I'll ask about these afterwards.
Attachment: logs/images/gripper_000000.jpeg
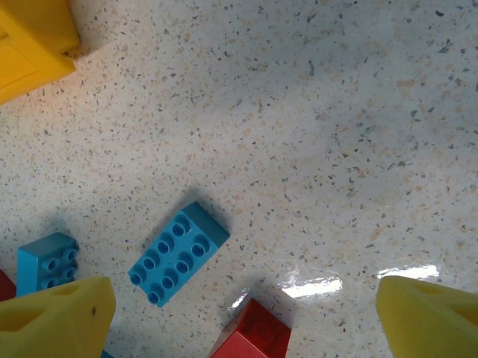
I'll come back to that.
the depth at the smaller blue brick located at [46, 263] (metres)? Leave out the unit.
0.199

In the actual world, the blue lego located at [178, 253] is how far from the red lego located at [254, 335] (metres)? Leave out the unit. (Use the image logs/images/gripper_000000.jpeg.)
0.063

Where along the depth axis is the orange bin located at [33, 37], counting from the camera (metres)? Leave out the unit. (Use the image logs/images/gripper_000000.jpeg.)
0.149

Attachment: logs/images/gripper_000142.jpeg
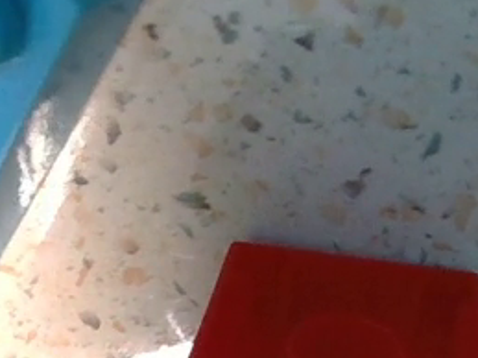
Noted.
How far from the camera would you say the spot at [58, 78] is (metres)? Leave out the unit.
0.075

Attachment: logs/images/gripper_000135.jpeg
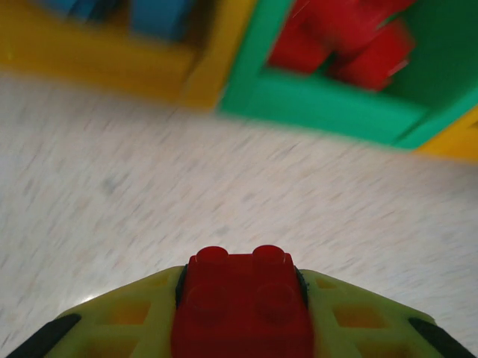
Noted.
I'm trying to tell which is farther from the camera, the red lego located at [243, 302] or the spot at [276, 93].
spot at [276, 93]

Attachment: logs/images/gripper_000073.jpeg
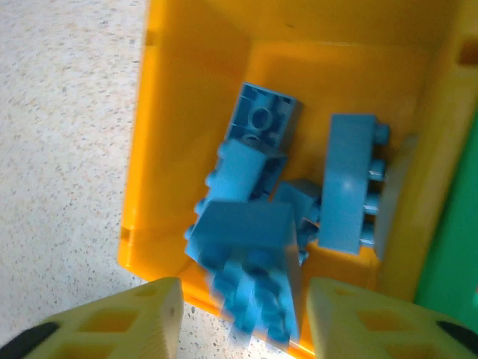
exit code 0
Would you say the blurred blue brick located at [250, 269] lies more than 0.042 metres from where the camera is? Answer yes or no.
Yes

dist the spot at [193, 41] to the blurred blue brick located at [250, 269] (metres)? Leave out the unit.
0.105

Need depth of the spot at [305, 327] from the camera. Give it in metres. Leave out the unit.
0.144

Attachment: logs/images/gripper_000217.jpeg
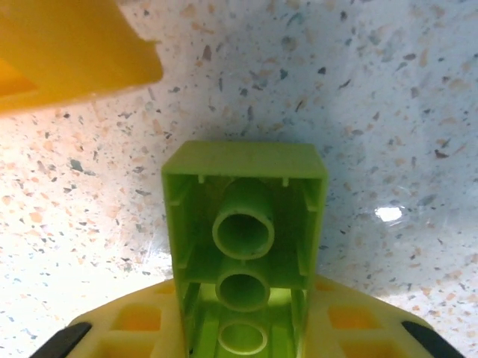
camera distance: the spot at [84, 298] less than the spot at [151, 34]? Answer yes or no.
No

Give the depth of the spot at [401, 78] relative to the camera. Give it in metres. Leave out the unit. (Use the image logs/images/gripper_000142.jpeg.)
0.081

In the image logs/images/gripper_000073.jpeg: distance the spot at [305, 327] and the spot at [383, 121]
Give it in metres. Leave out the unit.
0.112

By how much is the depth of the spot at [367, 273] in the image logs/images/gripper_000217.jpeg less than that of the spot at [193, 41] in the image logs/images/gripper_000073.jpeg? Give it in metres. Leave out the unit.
0.045

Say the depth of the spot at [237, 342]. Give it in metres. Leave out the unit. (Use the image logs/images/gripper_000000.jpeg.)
0.158

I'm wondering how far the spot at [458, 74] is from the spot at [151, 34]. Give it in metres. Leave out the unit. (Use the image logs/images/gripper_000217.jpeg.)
0.071

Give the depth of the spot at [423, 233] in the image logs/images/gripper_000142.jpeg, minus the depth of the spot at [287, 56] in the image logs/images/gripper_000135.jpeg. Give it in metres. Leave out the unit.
-0.058

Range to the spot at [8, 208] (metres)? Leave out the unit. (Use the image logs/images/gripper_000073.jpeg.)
0.341

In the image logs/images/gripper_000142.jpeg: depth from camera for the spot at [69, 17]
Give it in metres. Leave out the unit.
0.068

